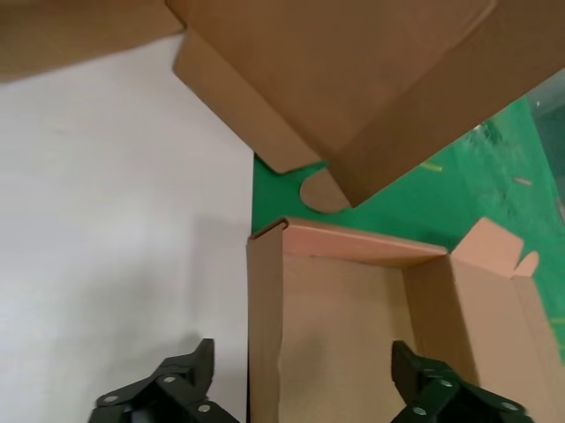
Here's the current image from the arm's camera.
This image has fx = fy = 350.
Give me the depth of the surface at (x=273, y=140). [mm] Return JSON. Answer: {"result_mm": 310}
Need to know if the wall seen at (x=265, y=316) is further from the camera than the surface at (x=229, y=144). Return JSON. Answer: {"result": false}
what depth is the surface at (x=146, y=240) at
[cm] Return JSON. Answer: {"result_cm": 22}
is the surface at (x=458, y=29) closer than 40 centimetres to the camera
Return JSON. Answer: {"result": true}
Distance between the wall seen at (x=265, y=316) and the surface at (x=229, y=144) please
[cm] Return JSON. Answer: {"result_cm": 14}
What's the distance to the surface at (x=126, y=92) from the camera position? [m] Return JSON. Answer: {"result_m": 0.26}
